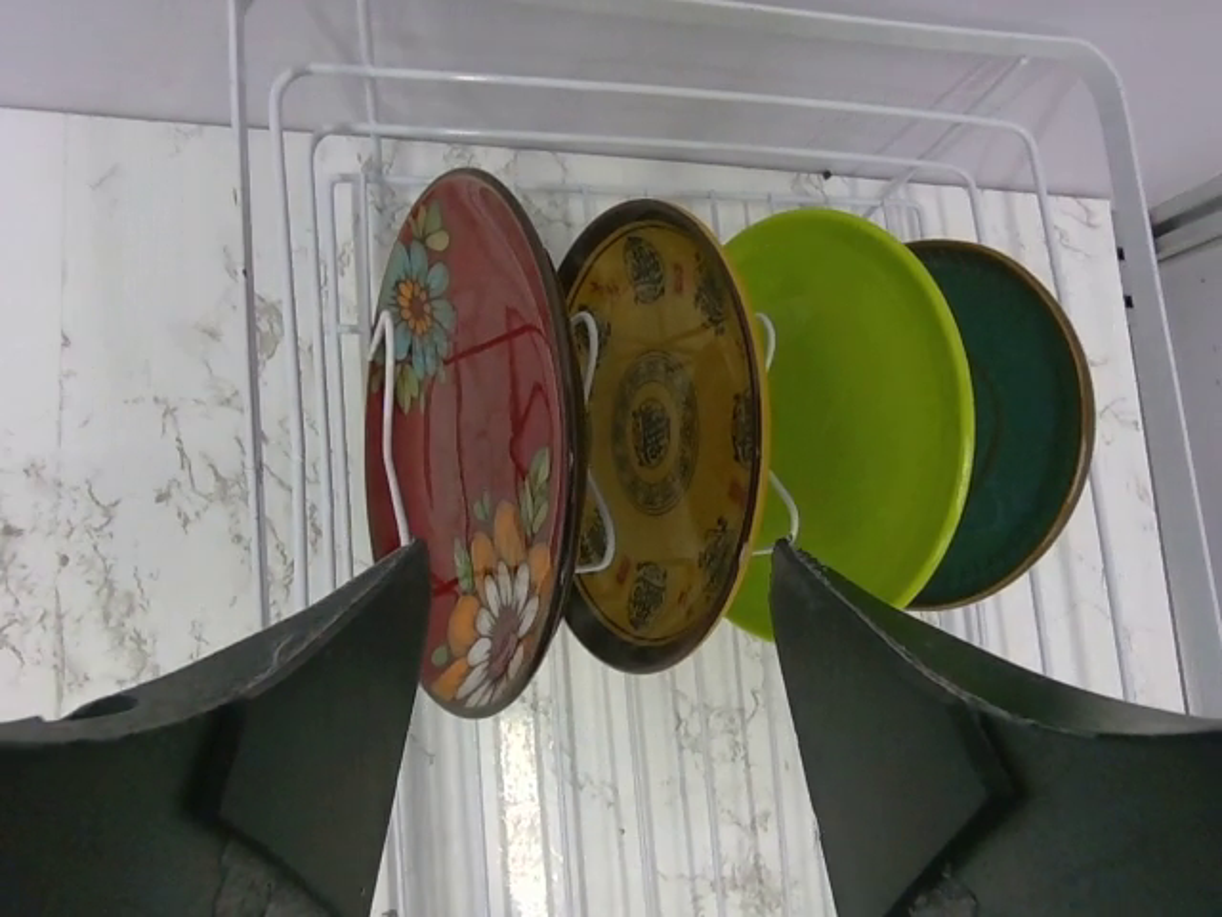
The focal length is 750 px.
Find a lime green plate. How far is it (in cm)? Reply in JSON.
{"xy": [867, 377], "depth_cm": 23.4}
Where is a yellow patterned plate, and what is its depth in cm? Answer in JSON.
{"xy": [676, 434], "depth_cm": 23.4}
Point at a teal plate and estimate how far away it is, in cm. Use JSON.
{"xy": [1033, 390], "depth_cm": 24.3}
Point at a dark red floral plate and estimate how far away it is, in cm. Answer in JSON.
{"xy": [472, 323], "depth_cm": 21.0}
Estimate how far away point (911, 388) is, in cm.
22.1
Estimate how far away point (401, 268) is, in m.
0.251
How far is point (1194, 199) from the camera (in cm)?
42.6
